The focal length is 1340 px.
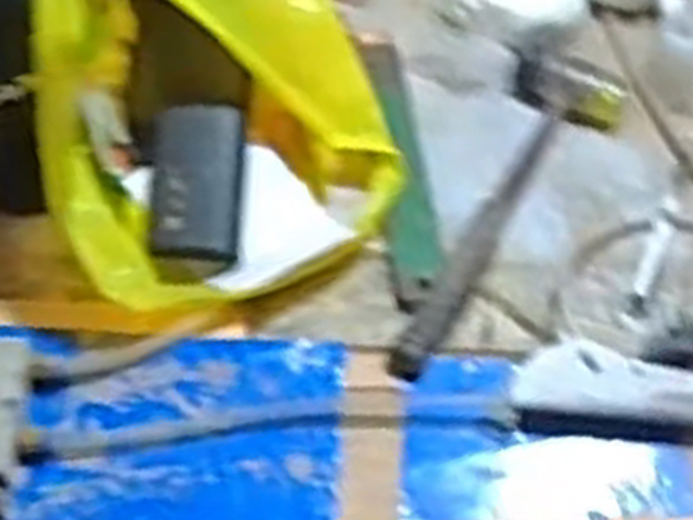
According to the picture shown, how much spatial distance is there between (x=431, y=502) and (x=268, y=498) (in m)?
0.09

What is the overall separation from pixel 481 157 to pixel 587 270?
103mm

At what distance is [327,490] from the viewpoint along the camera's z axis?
2.499ft

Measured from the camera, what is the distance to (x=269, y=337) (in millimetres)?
837

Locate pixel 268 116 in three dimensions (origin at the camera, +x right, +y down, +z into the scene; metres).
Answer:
(-0.051, -0.093, 0.876)

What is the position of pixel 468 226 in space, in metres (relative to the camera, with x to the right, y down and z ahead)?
(0.079, -0.022, 0.860)

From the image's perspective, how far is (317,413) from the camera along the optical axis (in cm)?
78.5

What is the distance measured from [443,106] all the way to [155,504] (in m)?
0.34

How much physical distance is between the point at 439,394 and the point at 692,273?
212 millimetres

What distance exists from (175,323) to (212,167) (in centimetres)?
10.4

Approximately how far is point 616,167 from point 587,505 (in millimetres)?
257

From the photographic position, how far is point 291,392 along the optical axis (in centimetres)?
79.2

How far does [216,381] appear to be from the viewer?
0.80 metres

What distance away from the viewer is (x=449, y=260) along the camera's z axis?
0.85 m

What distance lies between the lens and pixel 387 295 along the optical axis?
84.7 cm

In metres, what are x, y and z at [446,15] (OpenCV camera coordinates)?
(0.072, -0.174, 0.962)

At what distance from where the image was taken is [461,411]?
779 millimetres

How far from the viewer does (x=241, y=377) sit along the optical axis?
800mm
